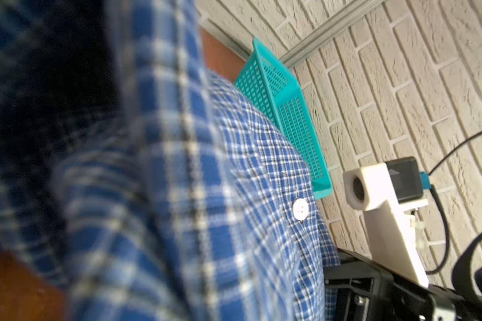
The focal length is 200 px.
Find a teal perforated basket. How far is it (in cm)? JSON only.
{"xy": [286, 102], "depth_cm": 64.2}
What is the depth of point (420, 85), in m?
0.527
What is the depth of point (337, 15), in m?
0.581
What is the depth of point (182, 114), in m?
0.050
